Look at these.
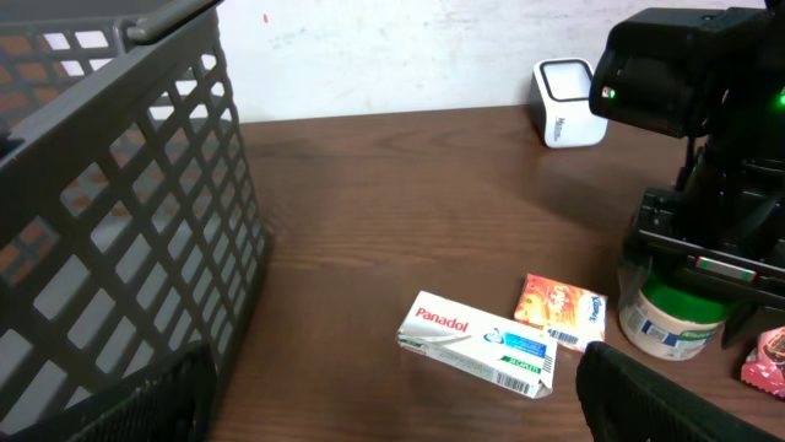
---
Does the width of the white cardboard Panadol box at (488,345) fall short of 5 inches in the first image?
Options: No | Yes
Yes
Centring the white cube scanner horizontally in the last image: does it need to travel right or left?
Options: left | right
left
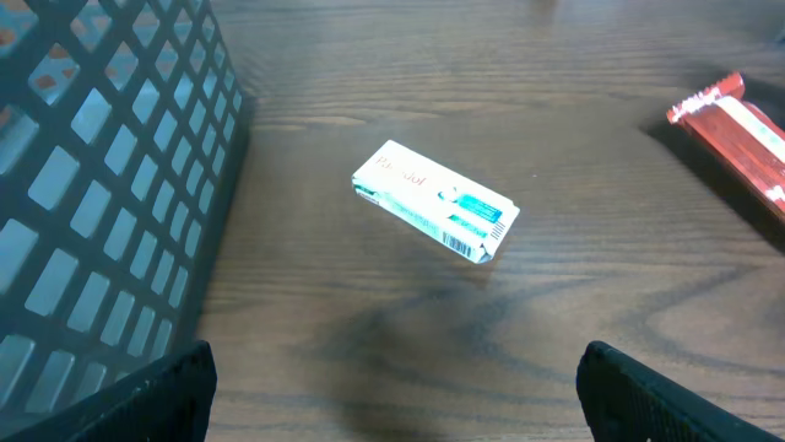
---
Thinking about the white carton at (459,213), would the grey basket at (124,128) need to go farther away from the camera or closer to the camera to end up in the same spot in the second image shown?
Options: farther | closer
farther
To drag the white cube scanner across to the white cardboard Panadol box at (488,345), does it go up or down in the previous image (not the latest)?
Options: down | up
down
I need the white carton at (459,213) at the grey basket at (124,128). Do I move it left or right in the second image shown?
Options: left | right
left
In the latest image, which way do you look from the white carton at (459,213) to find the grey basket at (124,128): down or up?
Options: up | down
up
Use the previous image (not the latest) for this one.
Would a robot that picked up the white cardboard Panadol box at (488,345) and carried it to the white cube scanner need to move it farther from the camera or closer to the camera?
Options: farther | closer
farther
